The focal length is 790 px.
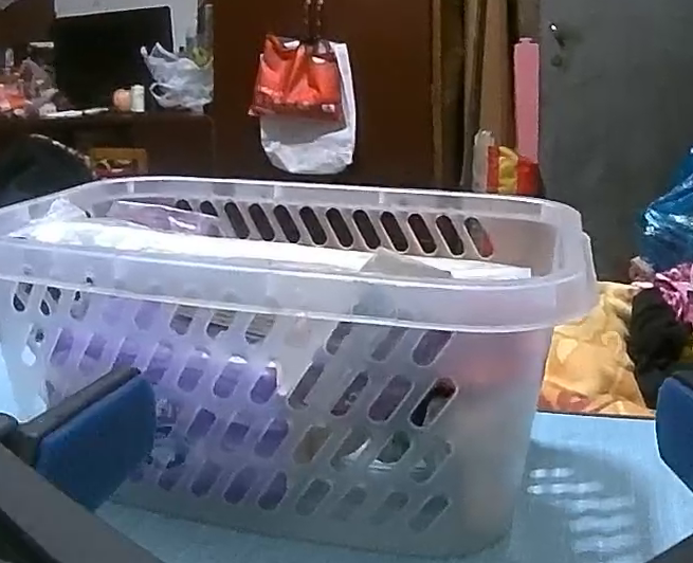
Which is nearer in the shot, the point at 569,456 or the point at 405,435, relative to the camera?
the point at 405,435

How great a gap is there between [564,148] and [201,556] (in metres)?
2.540

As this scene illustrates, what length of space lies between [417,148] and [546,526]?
2.245 meters

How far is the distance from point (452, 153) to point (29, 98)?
5.748ft

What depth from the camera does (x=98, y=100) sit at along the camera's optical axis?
301.7 centimetres

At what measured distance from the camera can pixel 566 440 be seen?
42.3 cm

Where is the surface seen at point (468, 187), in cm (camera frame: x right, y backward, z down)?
(41.6, -268.0, -31.9)

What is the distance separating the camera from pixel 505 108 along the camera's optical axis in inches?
107.09

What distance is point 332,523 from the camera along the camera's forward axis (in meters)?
0.332

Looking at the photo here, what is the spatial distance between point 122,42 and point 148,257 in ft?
9.748

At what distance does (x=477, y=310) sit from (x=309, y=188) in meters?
0.213

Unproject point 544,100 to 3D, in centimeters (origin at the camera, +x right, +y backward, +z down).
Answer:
(68.5, -263.6, -62.5)

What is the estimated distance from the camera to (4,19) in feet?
10.093

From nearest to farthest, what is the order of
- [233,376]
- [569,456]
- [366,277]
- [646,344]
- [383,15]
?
[366,277], [233,376], [569,456], [646,344], [383,15]

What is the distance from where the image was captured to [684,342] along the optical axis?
3.716 feet

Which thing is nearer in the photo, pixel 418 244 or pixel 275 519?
pixel 275 519

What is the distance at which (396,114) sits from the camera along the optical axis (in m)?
2.512

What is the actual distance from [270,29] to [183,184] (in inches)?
88.20

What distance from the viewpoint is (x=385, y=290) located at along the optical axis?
0.277 meters

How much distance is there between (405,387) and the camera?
299 millimetres

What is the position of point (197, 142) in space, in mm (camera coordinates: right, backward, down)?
(-541, -2788, -492)

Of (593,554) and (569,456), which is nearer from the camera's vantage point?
(593,554)

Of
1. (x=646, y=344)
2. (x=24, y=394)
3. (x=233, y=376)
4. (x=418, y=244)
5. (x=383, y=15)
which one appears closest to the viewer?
(x=233, y=376)
